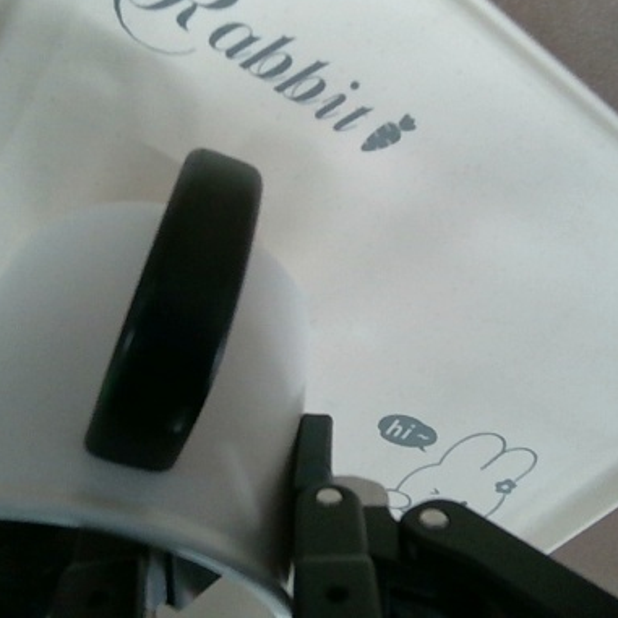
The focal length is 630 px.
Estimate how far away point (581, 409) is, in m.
0.256
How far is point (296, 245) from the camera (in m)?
0.202
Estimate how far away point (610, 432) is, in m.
0.266
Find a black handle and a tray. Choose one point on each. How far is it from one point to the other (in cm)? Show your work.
Black handle: at (163, 367), depth ≈ 9.4 cm
Tray: at (544, 318), depth ≈ 22.7 cm
Difference across the image ≈ 10.4 cm
Depth difference = 22.7 - 9.4 = 13.3 cm
Total distance = √(difference across the image² + depth difference²) = √(10.4² + 13.3²) = 16.9 cm
